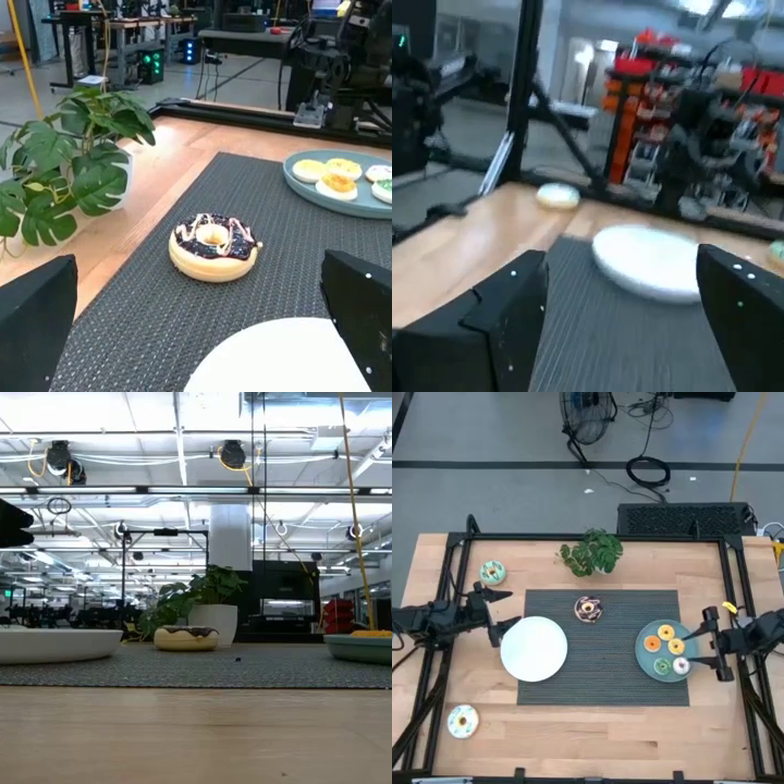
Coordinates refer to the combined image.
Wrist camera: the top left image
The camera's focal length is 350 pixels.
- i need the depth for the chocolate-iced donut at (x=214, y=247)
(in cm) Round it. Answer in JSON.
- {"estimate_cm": 32}
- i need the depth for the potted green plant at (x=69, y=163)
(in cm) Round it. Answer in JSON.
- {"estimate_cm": 35}
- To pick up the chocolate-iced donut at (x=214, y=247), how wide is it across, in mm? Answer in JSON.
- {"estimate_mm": 81}
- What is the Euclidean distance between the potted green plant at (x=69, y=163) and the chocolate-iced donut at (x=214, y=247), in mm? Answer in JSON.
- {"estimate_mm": 164}
